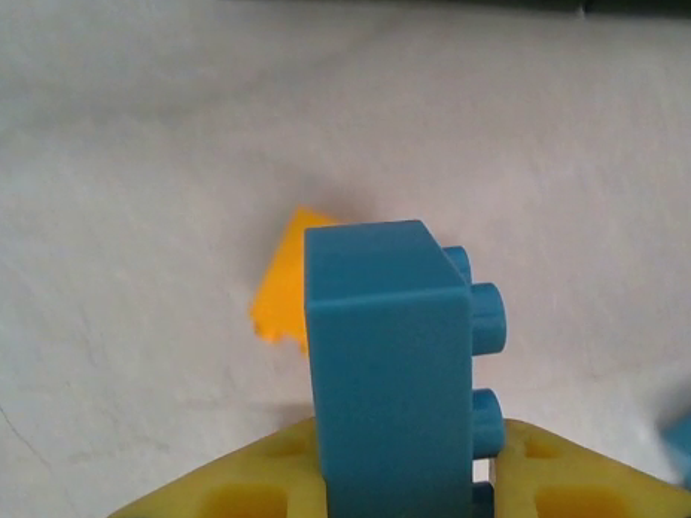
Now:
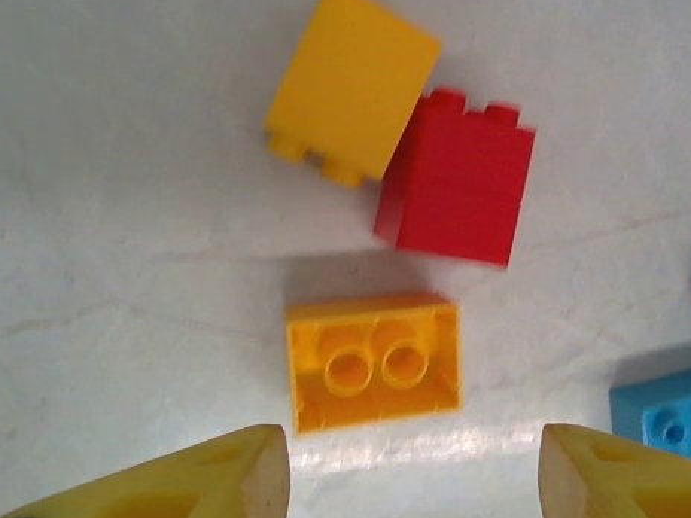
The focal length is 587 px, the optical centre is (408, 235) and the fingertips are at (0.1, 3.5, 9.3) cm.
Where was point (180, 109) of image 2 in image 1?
[200, 290]
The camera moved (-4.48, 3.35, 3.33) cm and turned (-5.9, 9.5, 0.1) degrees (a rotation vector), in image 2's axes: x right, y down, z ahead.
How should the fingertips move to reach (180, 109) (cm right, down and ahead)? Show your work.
In image 1: (200, 290)
Lens distortion: small
Corrected for the turn = (200, 290) rotated by (5.9, -9.5, -0.1) degrees = (84, 232)
Shift in y = 232 - 109 = 123 px
Pixels from centre = 232 - 235 = -3 px
Depth = (focal length * move down - pixels from centre * move ahead) / shift = (587 * 3.35 - (-3) * 3.33) / 123 = (1966.45 - (-9.99)) / 123 = 1976.44 / 123 = 16.1 cm
Right of the camera = (x - centre x) * depth / focal length = (180 - 408) * 16.1 / 587 = -6.3 cm
Down from the camera = (y - centre y) * depth / focal length = (109 - 235) * 16.1 / 587 = -3.5 cm
From the fingertips = (right, down, depth) - fingertips = (-6.3, -3.5, 16.1) - (0.1, 3.5, 9.3) = (-6.4, -7.0, 6.8) cm
Would closing now pinch that exact spot? no
